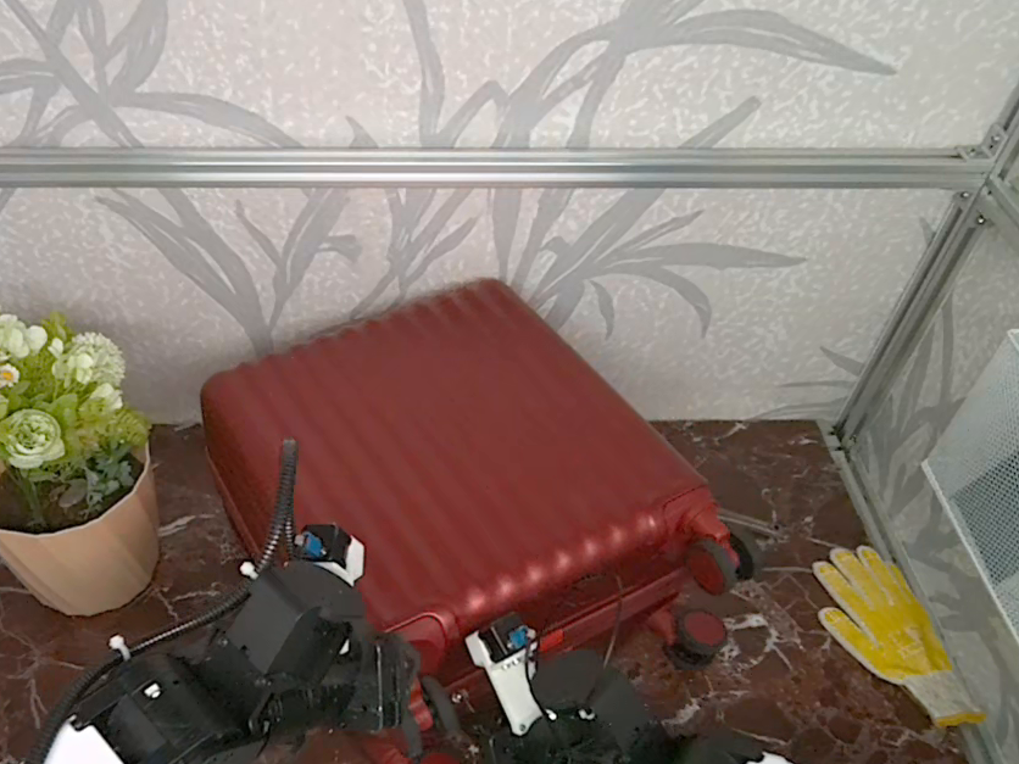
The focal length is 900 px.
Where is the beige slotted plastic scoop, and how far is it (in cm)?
(742, 484), 117.8 cm
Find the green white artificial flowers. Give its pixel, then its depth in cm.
(68, 440), 86.2 cm
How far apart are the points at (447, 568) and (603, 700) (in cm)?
20.7
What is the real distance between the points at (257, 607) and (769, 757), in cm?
35.3
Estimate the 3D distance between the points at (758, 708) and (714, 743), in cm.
6.2
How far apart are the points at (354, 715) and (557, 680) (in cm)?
14.9
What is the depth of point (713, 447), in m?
1.217
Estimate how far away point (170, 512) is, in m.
1.146
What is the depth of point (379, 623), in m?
0.745
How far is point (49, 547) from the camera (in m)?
0.909
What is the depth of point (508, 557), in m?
0.798
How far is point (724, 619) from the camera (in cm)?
102.6
